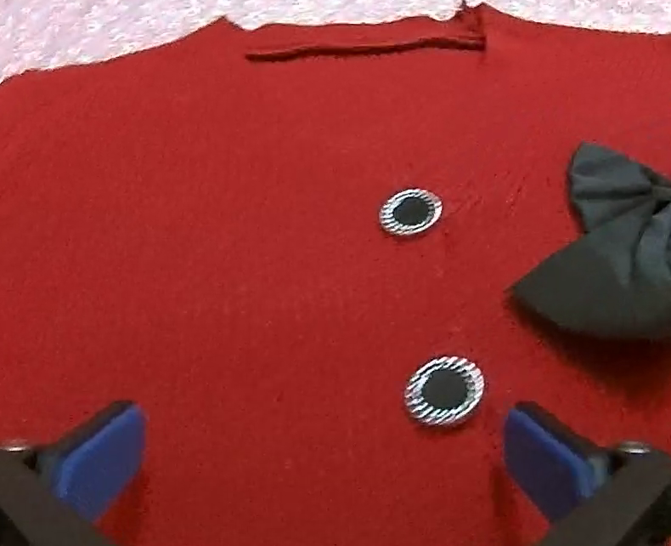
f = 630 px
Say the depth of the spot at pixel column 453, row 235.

Approx. 8.6 inches.

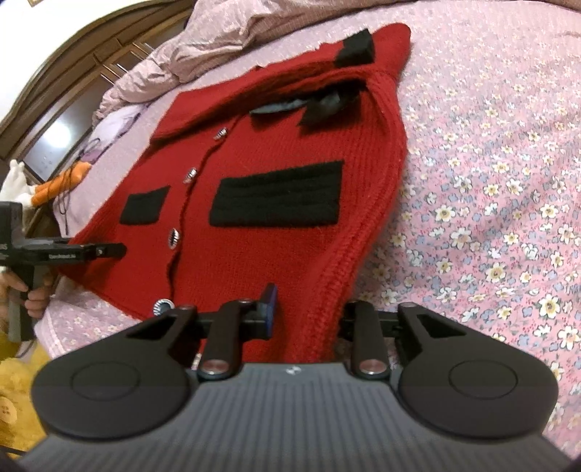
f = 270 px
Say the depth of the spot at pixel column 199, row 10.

Approx. 40.0 inches.

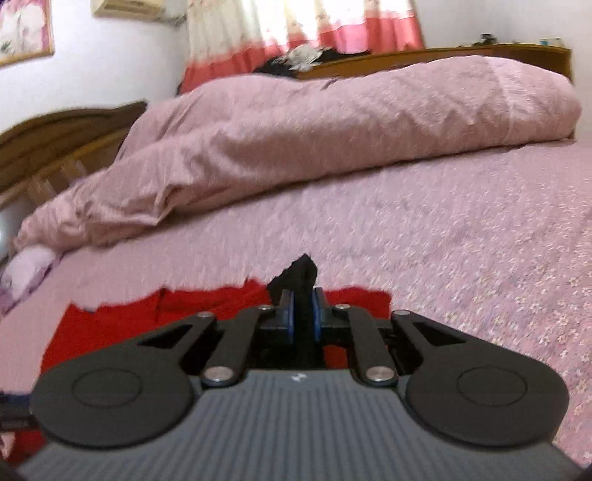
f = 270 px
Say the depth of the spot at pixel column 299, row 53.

Approx. 80.9 inches.

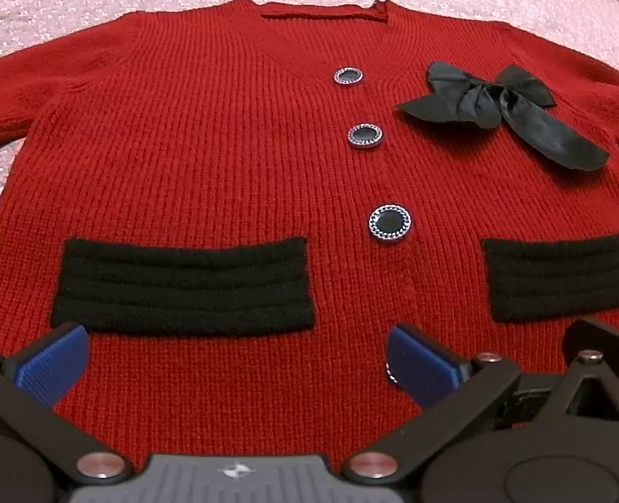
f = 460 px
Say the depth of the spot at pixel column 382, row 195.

Approx. 9.6 inches.

